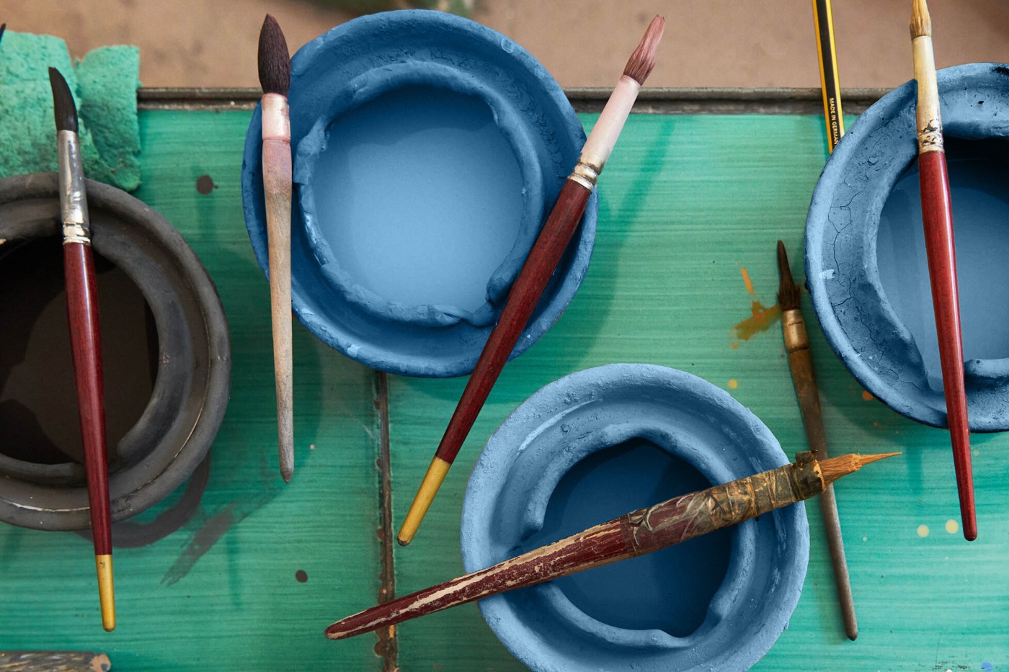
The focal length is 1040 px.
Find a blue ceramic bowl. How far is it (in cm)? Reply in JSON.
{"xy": [421, 189], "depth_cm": 42.3}
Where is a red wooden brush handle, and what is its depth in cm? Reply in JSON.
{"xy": [948, 321], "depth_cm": 37.1}
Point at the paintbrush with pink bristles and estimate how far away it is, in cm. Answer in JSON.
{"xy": [539, 271], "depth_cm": 38.2}
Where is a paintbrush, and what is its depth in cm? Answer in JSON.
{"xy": [86, 334], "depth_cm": 38.6}
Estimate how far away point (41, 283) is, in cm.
41.9
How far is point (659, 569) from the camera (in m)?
0.403
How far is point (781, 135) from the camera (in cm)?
44.8
